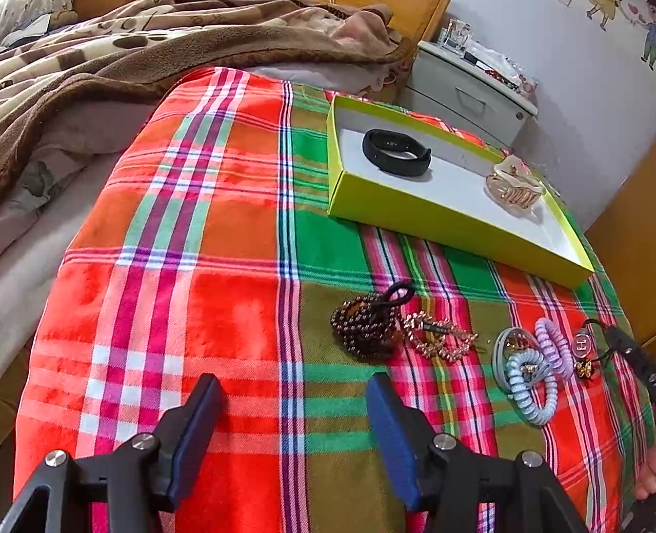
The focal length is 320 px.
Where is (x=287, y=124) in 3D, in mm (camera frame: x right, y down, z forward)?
(-34, -133, 272)

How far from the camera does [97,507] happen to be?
0.068 m

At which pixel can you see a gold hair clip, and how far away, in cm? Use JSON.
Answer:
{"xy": [441, 340], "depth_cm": 16.7}

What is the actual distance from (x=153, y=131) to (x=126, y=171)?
0.192 feet

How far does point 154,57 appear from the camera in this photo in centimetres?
32.9

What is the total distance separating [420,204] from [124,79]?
0.411 meters

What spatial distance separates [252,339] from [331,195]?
104 mm

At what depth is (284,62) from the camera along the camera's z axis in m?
0.477

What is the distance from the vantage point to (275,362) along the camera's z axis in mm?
130

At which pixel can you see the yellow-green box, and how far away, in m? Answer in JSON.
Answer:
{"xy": [451, 230], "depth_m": 0.205}

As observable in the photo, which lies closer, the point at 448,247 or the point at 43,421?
the point at 43,421

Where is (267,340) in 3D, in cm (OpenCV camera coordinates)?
(-2.7, 3.3, 13.5)

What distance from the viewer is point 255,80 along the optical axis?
314mm

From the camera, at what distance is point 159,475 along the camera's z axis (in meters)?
0.057

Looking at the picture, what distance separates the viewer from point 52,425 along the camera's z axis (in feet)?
0.256

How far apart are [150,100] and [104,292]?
1.069ft

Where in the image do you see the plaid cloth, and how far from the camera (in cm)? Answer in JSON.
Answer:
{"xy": [220, 252], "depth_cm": 15.7}

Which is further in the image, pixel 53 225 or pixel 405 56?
pixel 405 56

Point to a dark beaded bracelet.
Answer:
(363, 328)

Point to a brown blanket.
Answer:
(40,79)

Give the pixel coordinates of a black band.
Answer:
[395, 151]

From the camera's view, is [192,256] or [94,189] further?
[94,189]

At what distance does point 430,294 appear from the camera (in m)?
0.183
